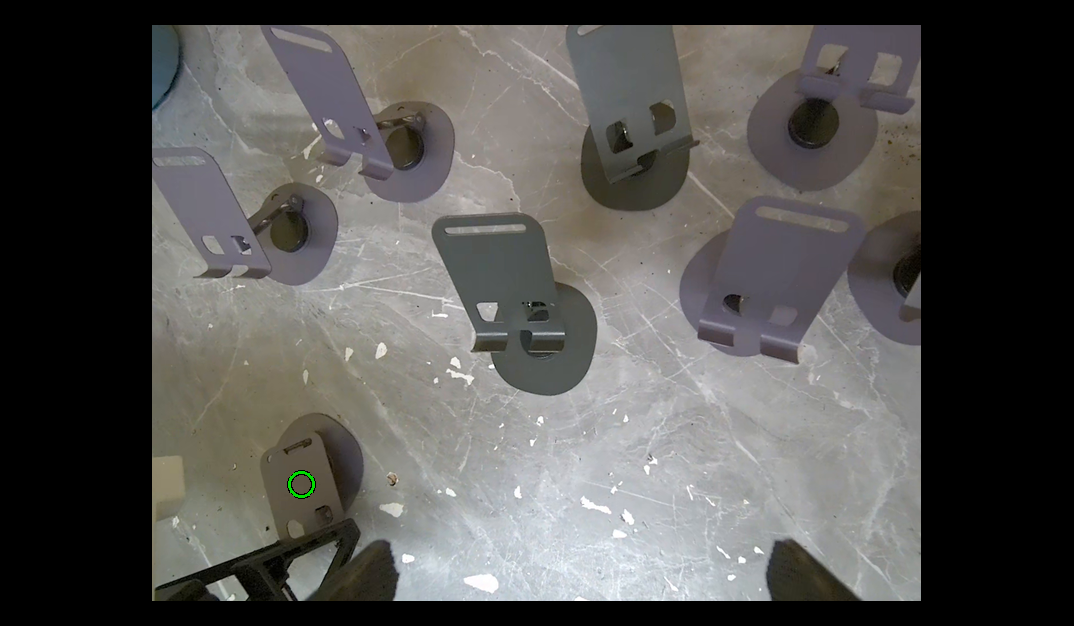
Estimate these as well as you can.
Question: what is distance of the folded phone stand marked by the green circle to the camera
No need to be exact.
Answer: 293 mm

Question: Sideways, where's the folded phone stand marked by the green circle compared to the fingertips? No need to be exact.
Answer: 209 mm left

